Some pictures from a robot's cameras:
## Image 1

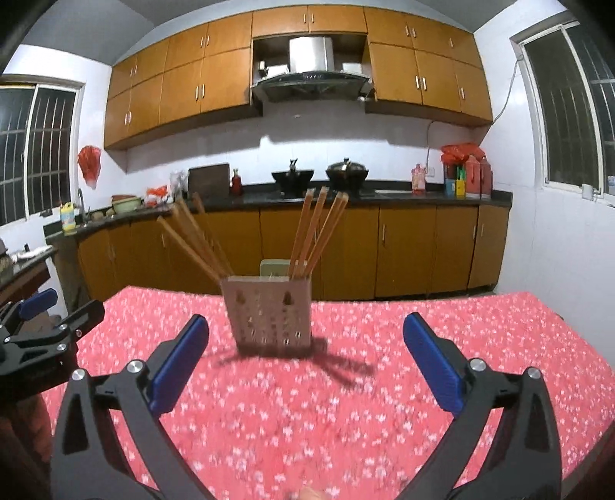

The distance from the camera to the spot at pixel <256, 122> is 1.82 metres.
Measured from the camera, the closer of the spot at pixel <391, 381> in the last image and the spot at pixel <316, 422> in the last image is the spot at pixel <316, 422> in the last image.
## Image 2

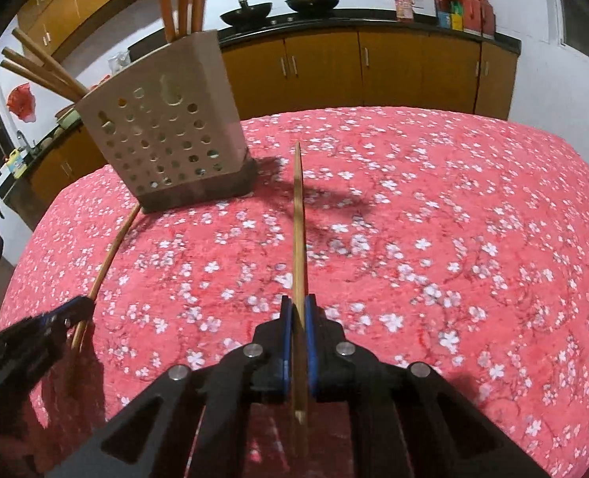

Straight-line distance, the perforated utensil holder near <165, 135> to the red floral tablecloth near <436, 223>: 0.22 metres.
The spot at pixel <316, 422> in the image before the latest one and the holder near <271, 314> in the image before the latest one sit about 0.17 metres from each other.
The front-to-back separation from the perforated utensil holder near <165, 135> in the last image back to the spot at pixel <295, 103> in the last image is 1.03 metres.
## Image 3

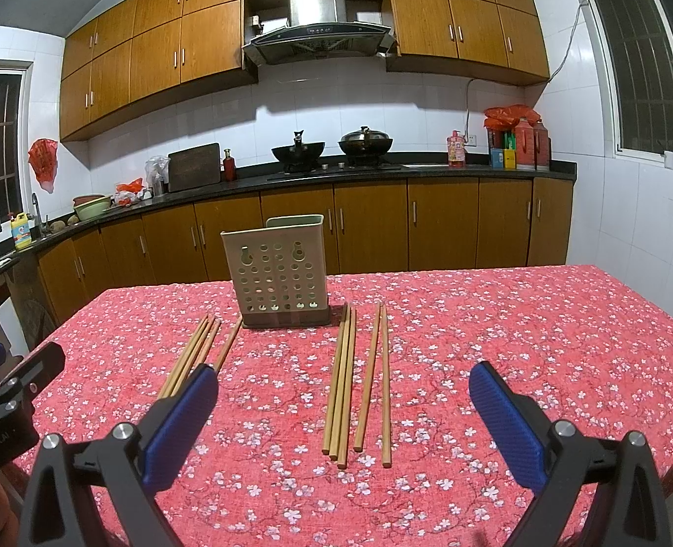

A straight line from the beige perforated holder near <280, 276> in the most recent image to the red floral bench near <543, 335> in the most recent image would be 0.37 metres long.
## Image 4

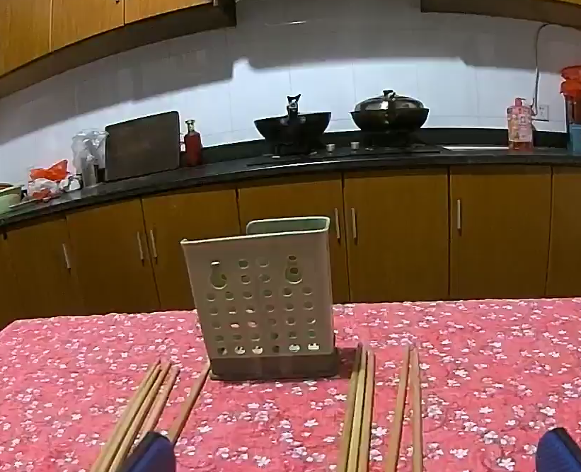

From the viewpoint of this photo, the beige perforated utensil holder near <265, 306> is 0.39 metres away.
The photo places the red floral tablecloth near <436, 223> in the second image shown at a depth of 0.16 metres.
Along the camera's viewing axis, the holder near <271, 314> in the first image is 0.33 metres out.
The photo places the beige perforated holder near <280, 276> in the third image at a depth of 0.40 metres.
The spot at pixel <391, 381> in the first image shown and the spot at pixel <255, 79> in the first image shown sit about 2.01 metres from each other.
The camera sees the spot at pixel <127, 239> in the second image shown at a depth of 0.21 metres.
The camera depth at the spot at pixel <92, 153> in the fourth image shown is 2.08 metres.
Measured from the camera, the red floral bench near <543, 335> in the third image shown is 0.33 metres away.
